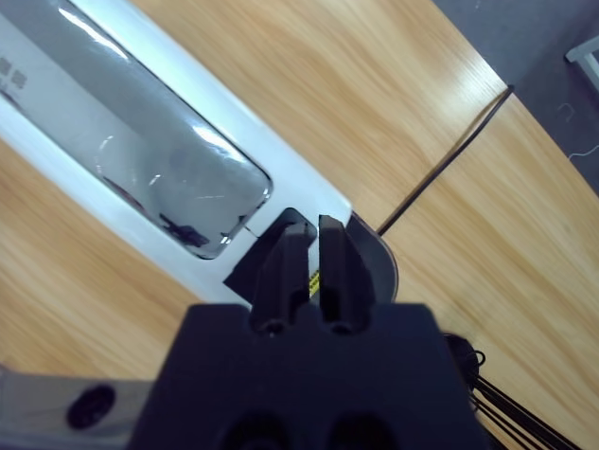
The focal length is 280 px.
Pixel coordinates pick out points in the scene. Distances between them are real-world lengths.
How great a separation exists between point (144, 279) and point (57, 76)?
0.26m

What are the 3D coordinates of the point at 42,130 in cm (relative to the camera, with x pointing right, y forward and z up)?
(-11.1, 12.4, 4.1)

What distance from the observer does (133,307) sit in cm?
33.1

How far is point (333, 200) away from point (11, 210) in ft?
1.25

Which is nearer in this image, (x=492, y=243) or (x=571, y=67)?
(x=492, y=243)

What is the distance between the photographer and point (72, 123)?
0.406ft

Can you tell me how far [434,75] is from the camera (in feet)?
1.22

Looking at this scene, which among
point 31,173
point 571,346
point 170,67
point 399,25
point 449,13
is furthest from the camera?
point 449,13

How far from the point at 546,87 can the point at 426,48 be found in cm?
129.9

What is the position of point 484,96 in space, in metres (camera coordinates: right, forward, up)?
(0.248, 0.376, 0.173)

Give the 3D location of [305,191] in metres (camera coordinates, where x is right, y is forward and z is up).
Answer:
(0.003, 0.138, 0.016)

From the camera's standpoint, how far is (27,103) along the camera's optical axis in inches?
4.79

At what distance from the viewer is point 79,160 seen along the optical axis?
12.5cm

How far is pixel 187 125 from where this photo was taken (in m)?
0.13

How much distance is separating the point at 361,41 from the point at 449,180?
0.691 ft

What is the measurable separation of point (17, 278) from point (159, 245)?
31.8cm

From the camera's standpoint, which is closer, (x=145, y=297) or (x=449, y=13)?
(x=145, y=297)

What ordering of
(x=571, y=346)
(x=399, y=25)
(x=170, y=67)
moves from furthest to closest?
(x=571, y=346) → (x=399, y=25) → (x=170, y=67)

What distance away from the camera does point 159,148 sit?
0.416ft

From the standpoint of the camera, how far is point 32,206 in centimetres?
31.9

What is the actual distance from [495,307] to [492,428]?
0.593ft

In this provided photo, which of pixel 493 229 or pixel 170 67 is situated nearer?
pixel 170 67

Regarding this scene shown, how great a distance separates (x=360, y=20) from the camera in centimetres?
36.0
